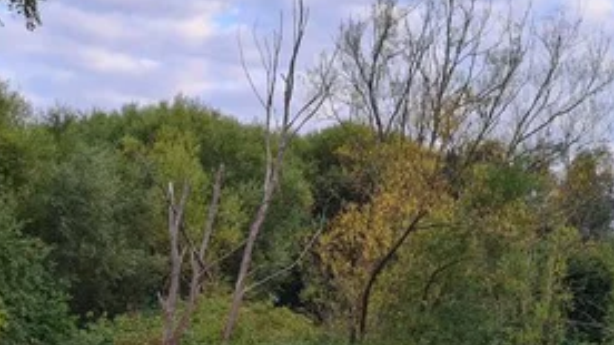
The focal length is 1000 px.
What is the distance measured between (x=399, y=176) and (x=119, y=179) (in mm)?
9477

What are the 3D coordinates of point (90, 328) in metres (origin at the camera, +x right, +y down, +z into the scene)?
(-3.74, 2.69, 17.07)

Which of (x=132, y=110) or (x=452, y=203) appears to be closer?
(x=452, y=203)

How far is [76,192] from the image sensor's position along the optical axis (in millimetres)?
24172

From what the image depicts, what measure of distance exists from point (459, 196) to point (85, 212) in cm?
1010

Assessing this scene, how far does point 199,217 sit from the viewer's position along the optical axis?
27591 millimetres

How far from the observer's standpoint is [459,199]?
17.7m

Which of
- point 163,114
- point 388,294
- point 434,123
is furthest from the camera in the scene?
point 163,114

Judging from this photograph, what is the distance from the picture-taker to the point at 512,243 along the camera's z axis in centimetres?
1682

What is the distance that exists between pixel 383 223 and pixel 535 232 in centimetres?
281

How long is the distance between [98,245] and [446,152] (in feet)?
28.1

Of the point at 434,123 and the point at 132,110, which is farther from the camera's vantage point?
the point at 132,110

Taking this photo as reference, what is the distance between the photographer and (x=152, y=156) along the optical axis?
29.3 m

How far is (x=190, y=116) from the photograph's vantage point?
114ft

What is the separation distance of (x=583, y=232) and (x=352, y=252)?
11.1 metres

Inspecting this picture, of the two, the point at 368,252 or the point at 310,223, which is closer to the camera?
the point at 368,252

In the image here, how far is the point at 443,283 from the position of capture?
620 inches

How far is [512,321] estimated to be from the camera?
54.6 ft

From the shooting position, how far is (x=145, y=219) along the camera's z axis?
26.0 metres

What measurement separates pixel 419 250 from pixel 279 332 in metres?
3.71

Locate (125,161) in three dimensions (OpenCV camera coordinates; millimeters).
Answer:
(-5413, -330, 29716)

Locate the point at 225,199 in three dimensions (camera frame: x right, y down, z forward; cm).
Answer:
(-235, 78, 2889)

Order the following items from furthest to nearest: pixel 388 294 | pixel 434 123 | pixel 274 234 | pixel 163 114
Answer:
1. pixel 163 114
2. pixel 274 234
3. pixel 434 123
4. pixel 388 294
